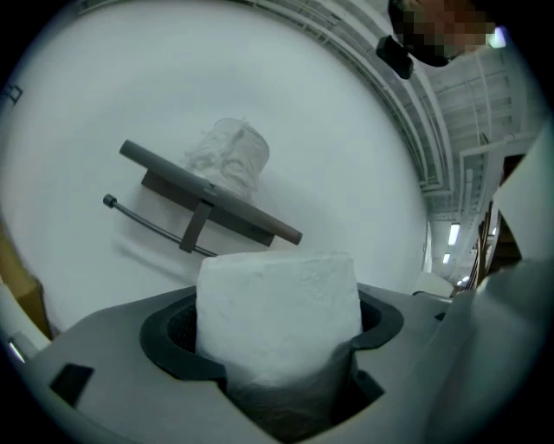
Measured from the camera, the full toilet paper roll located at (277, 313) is 5.8 cm away.
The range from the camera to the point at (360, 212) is 43.2 cm.
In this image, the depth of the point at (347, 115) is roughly 45.5 cm.
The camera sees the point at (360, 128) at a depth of 49.8 cm.
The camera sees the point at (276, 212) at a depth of 28.6 cm.
